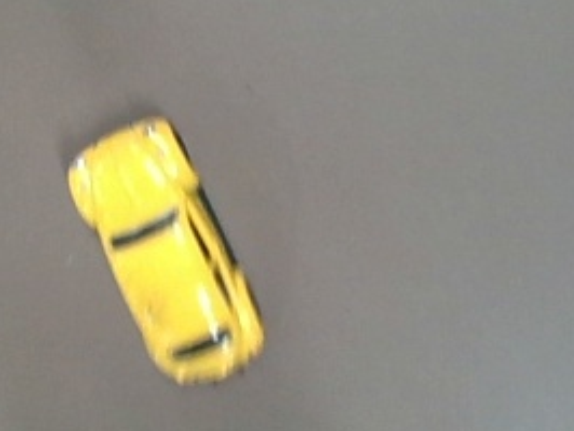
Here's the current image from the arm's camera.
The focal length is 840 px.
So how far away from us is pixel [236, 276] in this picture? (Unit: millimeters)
326 millimeters, roughly.
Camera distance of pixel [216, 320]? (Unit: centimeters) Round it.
About 31 centimeters.
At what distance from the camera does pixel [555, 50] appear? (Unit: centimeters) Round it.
I'd estimate 33 centimeters.
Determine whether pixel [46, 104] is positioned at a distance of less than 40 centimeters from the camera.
Yes
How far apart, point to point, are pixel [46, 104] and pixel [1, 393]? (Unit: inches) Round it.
Estimated: 5 inches.
